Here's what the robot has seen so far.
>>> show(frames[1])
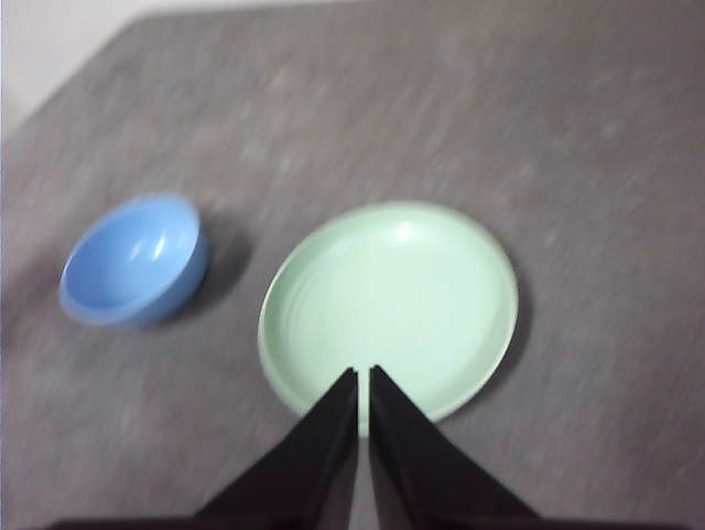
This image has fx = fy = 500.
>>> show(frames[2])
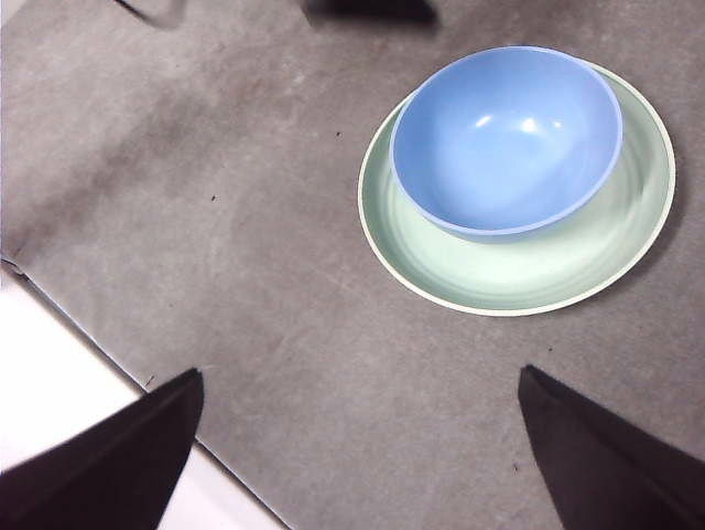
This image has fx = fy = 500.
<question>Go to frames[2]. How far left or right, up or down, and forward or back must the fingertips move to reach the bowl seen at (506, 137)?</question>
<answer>right 0.107 m, up 0.026 m, forward 0.270 m</answer>
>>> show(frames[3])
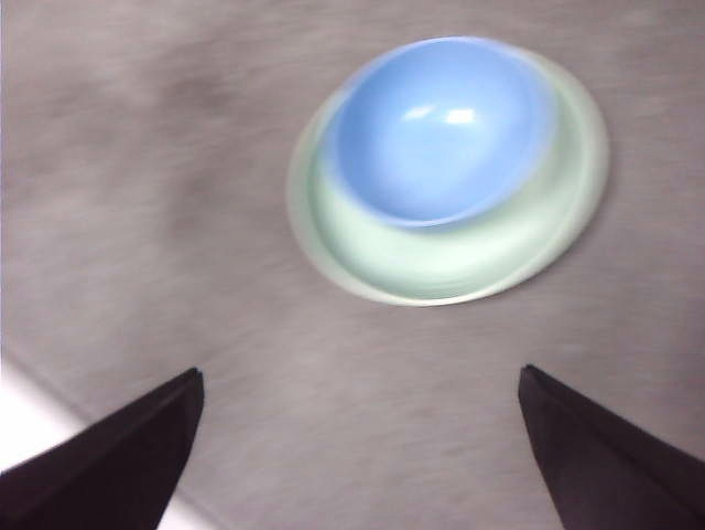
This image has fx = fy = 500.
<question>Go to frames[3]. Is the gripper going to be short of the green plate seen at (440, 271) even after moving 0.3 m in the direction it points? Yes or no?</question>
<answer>no</answer>
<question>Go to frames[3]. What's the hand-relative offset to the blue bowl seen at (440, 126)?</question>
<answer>right 0.059 m, up 0.033 m, forward 0.279 m</answer>
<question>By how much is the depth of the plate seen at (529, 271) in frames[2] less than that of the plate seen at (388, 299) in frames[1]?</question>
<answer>0.084 m</answer>
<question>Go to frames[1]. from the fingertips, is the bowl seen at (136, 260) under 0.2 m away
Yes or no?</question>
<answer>no</answer>
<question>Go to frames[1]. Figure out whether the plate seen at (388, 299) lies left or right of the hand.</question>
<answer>right</answer>
